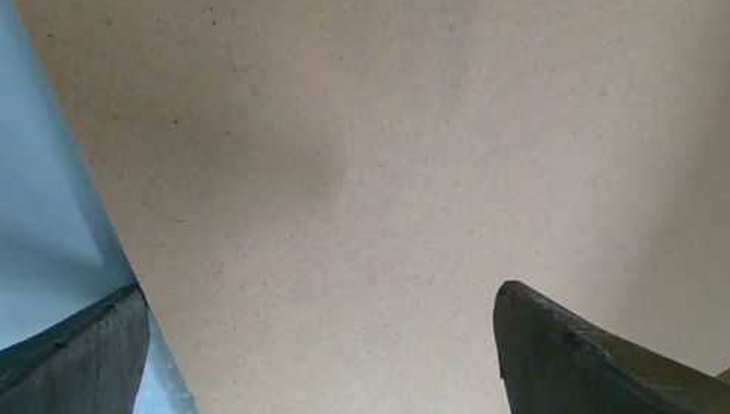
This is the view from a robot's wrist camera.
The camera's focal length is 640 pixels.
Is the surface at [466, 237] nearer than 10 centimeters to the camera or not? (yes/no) no
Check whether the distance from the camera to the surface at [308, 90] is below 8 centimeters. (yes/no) no
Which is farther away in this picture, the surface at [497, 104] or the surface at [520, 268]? the surface at [520, 268]
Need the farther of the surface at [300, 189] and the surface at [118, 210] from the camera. the surface at [300, 189]
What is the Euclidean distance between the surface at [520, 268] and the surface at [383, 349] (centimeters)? 5.6 centimeters
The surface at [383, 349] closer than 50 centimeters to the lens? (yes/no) yes
